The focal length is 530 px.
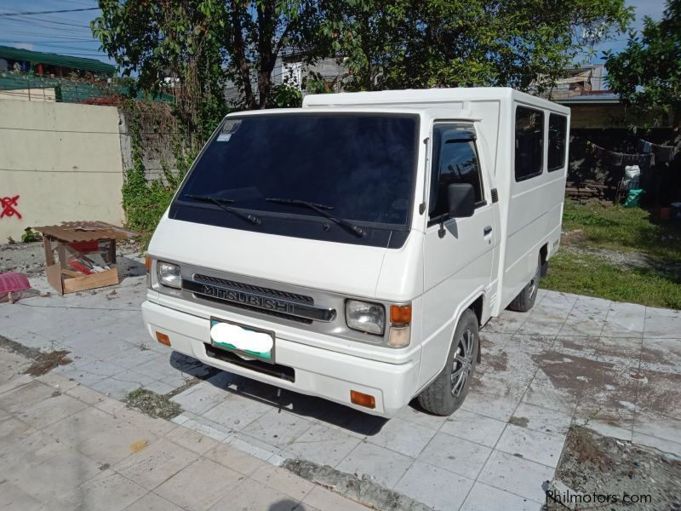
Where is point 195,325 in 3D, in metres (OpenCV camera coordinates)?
(-0.95, 0.46, 3.49)

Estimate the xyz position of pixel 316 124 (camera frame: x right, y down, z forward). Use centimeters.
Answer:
(-17, -91, 369)

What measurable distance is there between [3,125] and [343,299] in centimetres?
822

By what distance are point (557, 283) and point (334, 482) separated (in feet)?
17.9

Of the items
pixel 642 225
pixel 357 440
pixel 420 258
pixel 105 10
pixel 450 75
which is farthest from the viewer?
pixel 642 225

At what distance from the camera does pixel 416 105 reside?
15.3 feet

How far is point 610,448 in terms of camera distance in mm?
3625

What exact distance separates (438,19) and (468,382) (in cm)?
794

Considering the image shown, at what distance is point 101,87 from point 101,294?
613 centimetres

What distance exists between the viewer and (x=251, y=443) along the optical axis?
11.9ft

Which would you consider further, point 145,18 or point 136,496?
point 145,18

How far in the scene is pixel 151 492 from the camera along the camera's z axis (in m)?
3.16

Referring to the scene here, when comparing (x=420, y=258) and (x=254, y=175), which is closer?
(x=420, y=258)

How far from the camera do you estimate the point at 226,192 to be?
145 inches

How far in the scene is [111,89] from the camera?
10.8 m

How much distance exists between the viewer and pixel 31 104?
8891 millimetres

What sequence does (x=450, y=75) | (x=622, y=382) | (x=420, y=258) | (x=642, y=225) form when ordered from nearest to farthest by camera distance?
1. (x=420, y=258)
2. (x=622, y=382)
3. (x=450, y=75)
4. (x=642, y=225)

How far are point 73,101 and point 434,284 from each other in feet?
37.8

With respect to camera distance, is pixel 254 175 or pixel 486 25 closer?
pixel 254 175

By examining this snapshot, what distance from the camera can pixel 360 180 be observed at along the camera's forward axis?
333 centimetres

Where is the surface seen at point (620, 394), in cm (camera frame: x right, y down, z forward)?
(232, 115, 439)

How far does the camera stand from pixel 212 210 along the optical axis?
359 cm

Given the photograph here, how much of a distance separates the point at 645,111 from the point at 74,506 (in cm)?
1433
